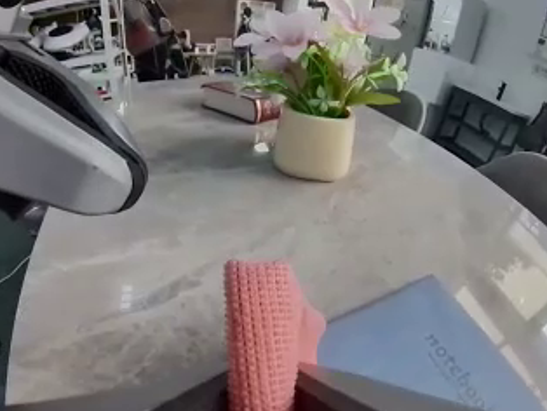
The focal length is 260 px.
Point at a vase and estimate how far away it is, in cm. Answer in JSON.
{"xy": [314, 148], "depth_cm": 30.0}
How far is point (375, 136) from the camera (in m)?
0.49
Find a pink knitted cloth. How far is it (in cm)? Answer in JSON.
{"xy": [274, 331], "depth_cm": 7.9}
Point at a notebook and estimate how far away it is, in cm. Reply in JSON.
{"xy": [413, 340], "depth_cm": 16.1}
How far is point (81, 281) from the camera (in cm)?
18.0
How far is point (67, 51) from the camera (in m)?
1.39
